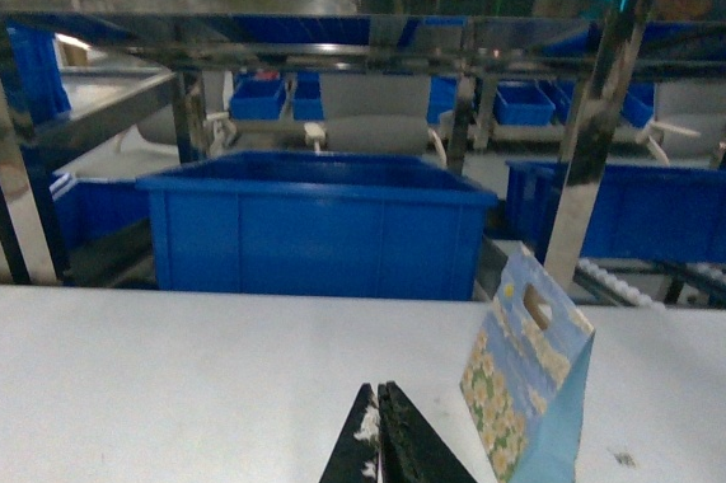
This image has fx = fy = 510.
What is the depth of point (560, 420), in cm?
35.3
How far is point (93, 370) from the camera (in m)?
0.515
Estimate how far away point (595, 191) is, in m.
0.558
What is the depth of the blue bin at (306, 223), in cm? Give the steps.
Actual size ≈ 43.6 cm
Endpoints: (151, 218), (482, 230)
Size in the image = sqrt((482 - 151)^2 + (230 - 218)^2) = 331 px
Distance = focal length * actual size / size in the image = 510 * 43.6 / 331 = 67.2 cm
